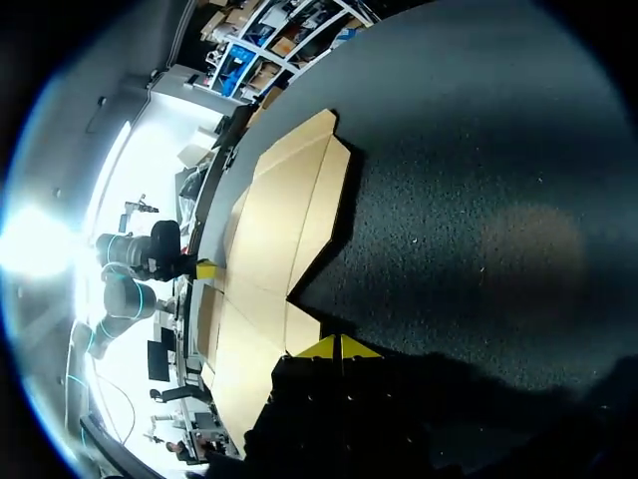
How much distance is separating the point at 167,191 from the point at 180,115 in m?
1.339

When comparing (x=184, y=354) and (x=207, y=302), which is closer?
(x=207, y=302)

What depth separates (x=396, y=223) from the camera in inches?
3.84

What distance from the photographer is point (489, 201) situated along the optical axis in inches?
2.55

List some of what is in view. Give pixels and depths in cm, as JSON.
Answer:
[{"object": "box", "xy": [270, 230], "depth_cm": 19.5}]

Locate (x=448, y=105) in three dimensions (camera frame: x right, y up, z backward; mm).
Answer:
(65, 87, -84)

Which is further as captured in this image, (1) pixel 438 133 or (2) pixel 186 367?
(2) pixel 186 367

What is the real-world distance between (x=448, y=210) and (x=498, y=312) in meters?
0.047

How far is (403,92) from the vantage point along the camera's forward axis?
0.365 ft

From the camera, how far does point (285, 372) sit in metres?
0.068

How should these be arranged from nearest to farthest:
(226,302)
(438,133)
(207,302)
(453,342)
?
(453,342) → (438,133) → (226,302) → (207,302)

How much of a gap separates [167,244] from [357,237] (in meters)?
0.381

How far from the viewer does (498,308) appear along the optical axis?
5.5cm

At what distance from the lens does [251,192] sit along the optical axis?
281mm

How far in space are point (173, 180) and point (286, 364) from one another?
3.477m

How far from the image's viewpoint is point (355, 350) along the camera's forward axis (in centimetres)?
8.3

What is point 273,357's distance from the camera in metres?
0.144

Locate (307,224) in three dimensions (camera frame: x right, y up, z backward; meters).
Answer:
(-0.019, 0.023, -0.148)
